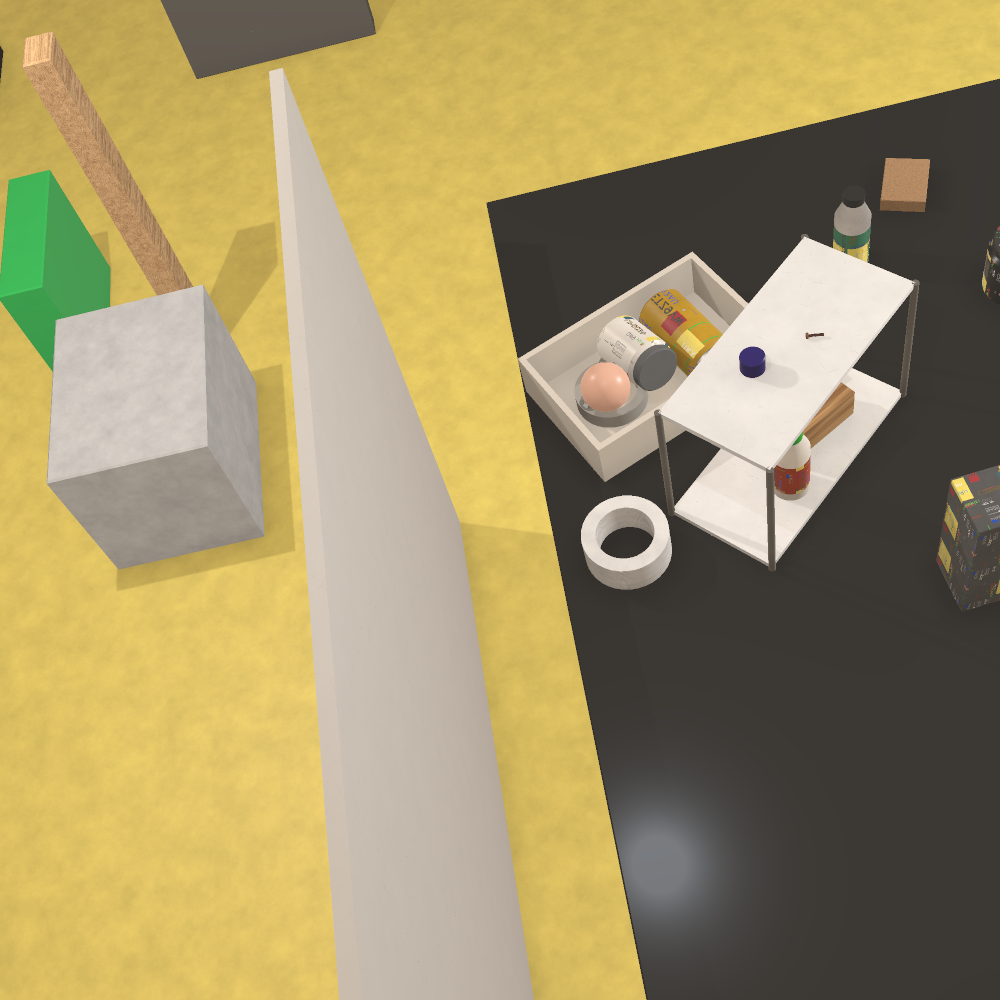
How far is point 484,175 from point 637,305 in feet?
5.53

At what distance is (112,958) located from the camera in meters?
2.52

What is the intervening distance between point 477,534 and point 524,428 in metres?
0.29

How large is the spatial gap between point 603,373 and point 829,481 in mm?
327

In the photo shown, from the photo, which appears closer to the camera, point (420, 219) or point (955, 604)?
point (955, 604)

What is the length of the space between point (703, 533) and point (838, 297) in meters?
0.34

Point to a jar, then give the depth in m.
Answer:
[680, 327], 1.841 m

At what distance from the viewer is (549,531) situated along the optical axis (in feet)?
9.39

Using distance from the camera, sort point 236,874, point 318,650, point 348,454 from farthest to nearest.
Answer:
point 236,874 → point 348,454 → point 318,650

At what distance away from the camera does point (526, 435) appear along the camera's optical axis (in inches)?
118.44

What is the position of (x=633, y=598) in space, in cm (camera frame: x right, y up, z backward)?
(17.1, -12.6, -171.4)

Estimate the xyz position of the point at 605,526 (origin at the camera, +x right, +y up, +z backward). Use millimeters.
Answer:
(138, -35, -1752)

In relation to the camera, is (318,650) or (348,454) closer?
(318,650)

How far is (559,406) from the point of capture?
1806 mm

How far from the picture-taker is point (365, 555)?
1683 millimetres

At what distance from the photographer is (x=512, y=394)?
121.20 inches

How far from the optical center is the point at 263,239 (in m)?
3.50

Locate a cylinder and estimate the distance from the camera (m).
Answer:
[752, 362], 1.571 m

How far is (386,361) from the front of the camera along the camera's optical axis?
2301 mm
